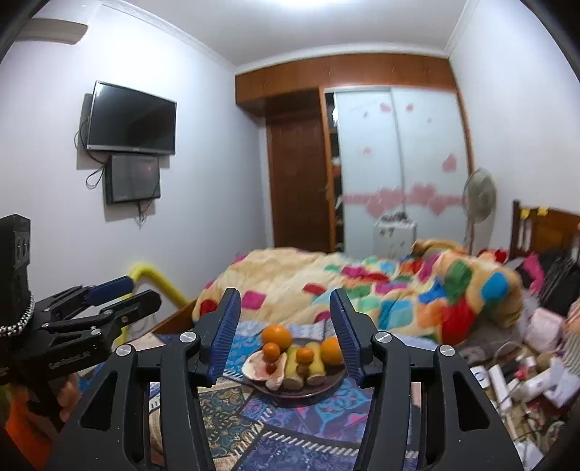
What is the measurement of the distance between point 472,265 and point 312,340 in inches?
22.68

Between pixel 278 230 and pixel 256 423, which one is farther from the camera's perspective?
pixel 278 230

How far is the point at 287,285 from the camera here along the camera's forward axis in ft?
2.834

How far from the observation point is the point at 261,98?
7.059 ft

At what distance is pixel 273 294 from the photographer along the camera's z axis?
2.640 ft

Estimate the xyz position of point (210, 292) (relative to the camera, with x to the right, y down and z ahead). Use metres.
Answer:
(-0.311, 0.222, 0.897)

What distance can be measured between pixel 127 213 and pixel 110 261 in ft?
1.029

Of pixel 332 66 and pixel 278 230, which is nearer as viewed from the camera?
pixel 332 66

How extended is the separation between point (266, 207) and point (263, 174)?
17.99 inches

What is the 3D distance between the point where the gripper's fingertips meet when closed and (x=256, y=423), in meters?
0.281

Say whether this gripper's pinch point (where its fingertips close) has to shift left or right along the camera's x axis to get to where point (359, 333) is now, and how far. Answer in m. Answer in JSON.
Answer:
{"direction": "right", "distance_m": 0.029}

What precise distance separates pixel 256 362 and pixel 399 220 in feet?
5.790

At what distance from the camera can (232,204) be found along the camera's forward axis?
231.0 centimetres

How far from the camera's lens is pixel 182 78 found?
1.406m

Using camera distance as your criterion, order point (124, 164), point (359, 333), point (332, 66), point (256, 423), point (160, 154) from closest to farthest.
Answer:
1. point (359, 333)
2. point (256, 423)
3. point (124, 164)
4. point (160, 154)
5. point (332, 66)

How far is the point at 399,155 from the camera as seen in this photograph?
183.2cm

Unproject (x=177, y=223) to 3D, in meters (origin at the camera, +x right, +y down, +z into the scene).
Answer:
(-0.801, -0.132, 1.566)

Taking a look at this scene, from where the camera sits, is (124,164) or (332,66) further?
(332,66)

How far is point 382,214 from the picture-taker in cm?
200.6

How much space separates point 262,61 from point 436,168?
221.7 cm

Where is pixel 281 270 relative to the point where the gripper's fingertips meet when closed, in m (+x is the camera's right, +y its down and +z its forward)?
(-0.012, 0.097, 0.866)

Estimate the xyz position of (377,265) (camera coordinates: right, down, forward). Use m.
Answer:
(0.505, 0.134, 1.129)

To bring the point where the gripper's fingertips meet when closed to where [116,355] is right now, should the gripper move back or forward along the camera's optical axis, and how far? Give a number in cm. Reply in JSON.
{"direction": "back", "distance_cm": 6.8}

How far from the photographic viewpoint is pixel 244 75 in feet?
7.002

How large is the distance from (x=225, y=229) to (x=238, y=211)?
34.1cm

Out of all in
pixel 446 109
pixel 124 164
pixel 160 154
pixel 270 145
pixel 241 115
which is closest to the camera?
pixel 124 164

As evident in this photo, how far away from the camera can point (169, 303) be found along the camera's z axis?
4.790 ft
